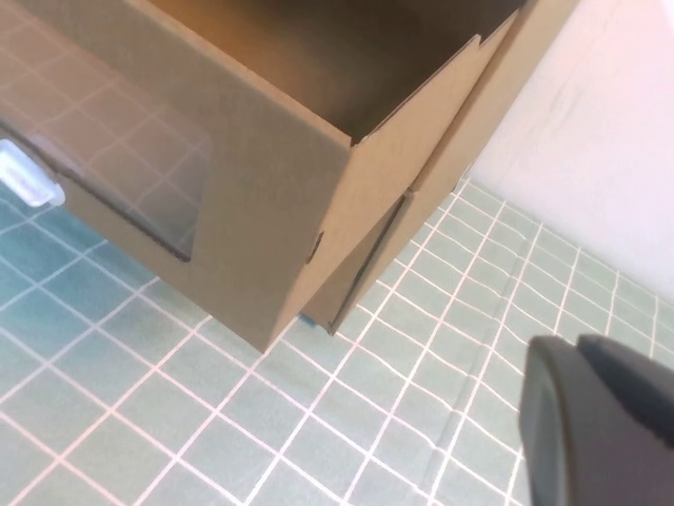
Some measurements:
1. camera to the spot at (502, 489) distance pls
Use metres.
The depth is 0.441 m.
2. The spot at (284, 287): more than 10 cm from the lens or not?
yes
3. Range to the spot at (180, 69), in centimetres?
Roughly 20.8 cm.
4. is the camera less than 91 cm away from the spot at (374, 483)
yes
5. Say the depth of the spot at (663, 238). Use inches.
Roughly 26.9 in from the viewpoint.
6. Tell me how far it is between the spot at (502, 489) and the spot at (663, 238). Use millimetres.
I'd say 386 mm.
